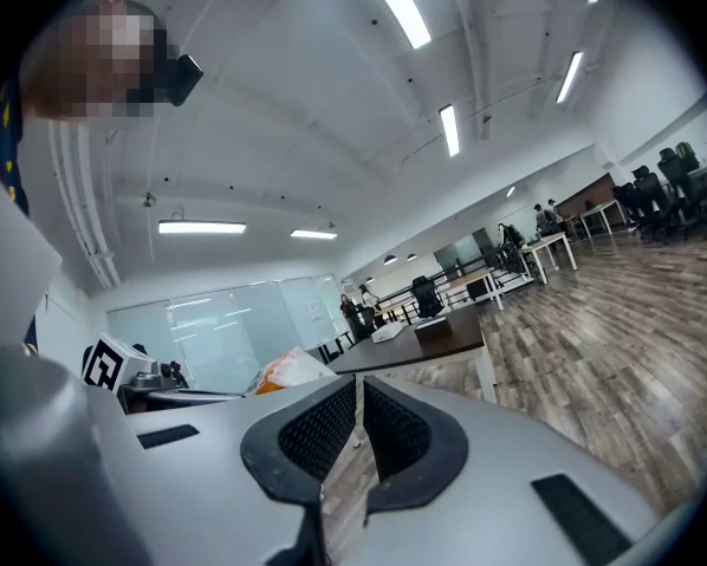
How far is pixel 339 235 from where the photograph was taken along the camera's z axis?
5.34 meters

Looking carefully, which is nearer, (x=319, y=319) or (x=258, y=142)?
(x=258, y=142)

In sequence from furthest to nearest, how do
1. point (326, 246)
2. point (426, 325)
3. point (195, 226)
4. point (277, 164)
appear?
point (326, 246), point (277, 164), point (195, 226), point (426, 325)

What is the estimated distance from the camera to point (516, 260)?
120.15 inches

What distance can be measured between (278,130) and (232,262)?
8.322ft

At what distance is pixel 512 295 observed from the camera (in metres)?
2.79

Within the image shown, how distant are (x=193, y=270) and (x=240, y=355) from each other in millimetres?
1736

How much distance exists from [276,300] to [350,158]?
3.23 metres

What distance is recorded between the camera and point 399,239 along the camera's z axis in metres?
4.39

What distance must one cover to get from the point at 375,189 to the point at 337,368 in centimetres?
425.1

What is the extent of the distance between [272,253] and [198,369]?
2.88 metres

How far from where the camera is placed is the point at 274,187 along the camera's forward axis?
9.574 ft

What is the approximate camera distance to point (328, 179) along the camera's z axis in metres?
3.31

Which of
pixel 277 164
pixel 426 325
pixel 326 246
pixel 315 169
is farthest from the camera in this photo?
pixel 326 246

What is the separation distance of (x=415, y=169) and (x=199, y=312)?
5.37 meters

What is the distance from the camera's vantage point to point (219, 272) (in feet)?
9.62

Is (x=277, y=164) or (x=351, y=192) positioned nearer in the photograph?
(x=277, y=164)

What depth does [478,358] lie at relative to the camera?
66.1cm

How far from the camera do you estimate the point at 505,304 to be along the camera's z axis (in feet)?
8.64

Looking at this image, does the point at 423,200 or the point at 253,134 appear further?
the point at 423,200

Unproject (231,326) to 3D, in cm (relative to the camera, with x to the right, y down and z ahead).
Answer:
(-213.3, 74.9, 271.4)

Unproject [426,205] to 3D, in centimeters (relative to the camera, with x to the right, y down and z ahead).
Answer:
(173.9, -188.9, 392.9)

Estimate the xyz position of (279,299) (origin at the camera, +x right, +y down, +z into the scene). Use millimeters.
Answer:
(-1601, 354, 3700)
